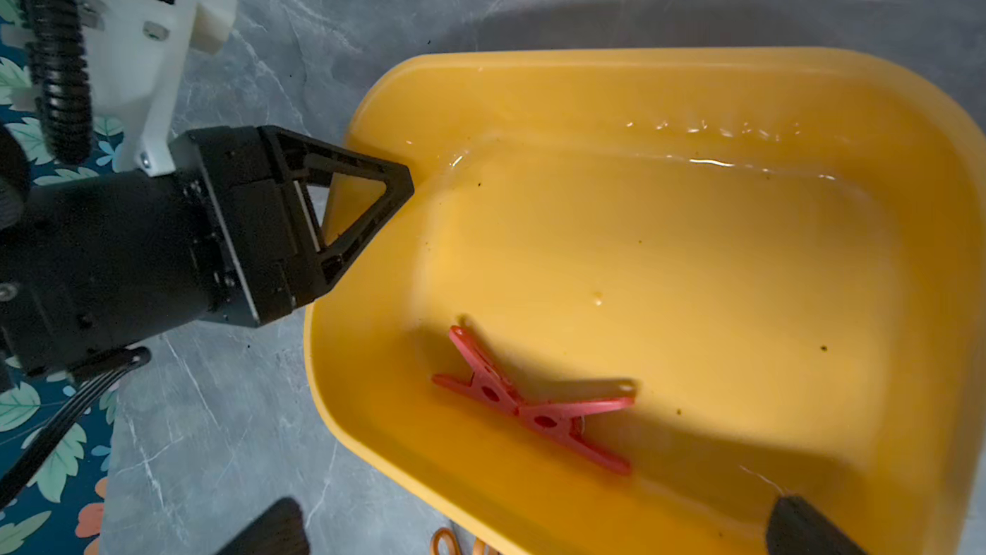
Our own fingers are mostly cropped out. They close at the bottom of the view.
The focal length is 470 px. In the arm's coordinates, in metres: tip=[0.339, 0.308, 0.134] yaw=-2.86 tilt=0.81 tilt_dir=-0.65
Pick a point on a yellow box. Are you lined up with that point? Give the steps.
Yellow box: at (719, 227)
Spot straight below the gripper: (677, 432)
Offset right in the picture ~ 0.020 m
Offset up in the picture ~ 0.077 m
Picture right, in the arm's axes = (cos(yaw), sin(yaw)) = (cos(-2.86), sin(-2.86)) = (-0.961, -0.278)
Picture up, in the arm's axes = (-sin(yaw), cos(yaw)) = (0.278, -0.961)
Move = offset right * picture right + offset up * picture up = 0.020 * (-0.961, -0.278) + 0.077 * (0.278, -0.961) = (0.002, -0.080) m
Target = tip + move = (0.339, 0.308) + (0.002, -0.080) = (0.341, 0.228) m
Distance to move = sqrt(0.002**2 + (-0.080)**2) = 0.080 m
Lined up (within 0.02 m)? 0.080 >= 0.02, so no
